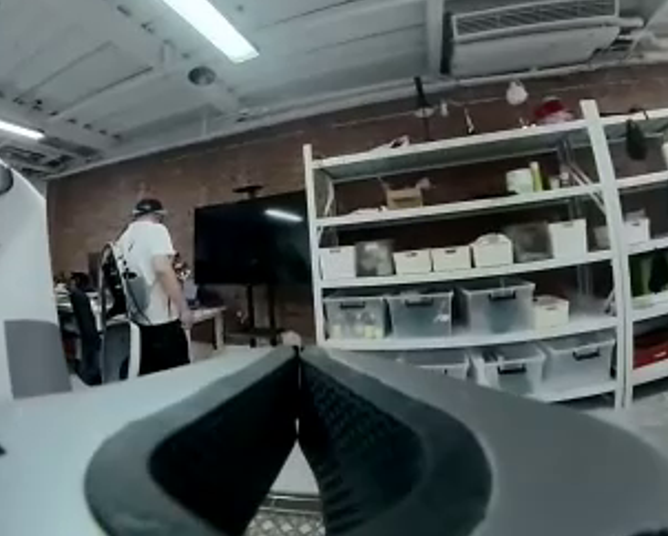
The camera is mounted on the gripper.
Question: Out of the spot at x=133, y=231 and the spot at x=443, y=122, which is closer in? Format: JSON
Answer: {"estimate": "spot at x=133, y=231"}

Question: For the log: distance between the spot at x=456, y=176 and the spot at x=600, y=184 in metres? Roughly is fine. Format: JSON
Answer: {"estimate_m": 1.1}

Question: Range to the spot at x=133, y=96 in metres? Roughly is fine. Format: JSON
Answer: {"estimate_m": 2.6}

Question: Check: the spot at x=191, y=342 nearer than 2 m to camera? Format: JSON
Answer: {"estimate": false}

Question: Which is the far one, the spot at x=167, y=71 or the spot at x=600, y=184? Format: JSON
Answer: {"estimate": "spot at x=167, y=71"}

